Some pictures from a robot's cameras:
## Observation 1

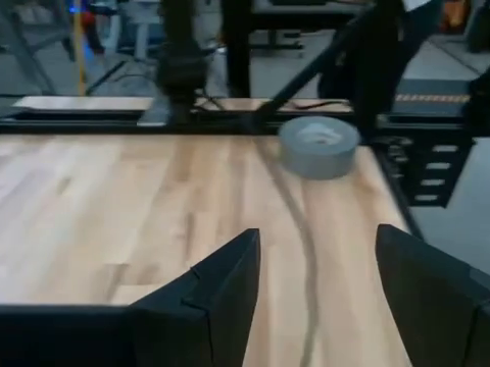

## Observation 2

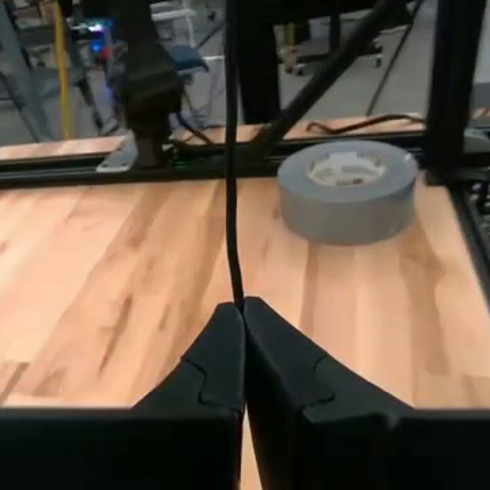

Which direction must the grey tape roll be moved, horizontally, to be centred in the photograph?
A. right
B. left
B
